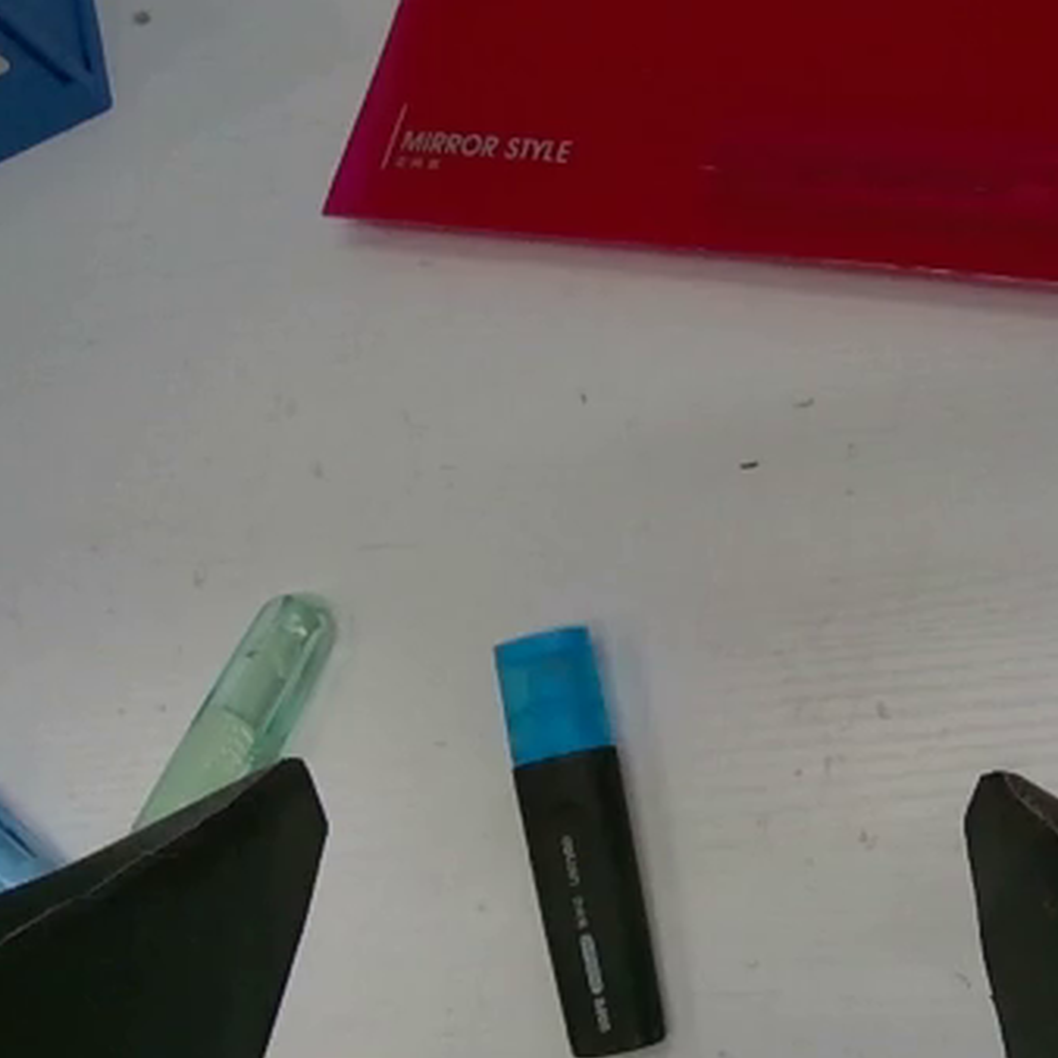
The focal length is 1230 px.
Suppose the black marker located at x=580, y=881 is rotated so it points at the green marker located at x=239, y=702. Does it then point right or left in the camera's view? Format: JSON
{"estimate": "left"}

If the photo is flipped horizontally, on which side of the green marker located at x=239, y=702 would the red folder appear: left or right? Format: JSON
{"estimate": "left"}

If the red folder slid steadily leftward across the picture while the black marker located at x=580, y=881 stayed put, would their side-to-side gap shrink at first? Format: JSON
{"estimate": "yes"}

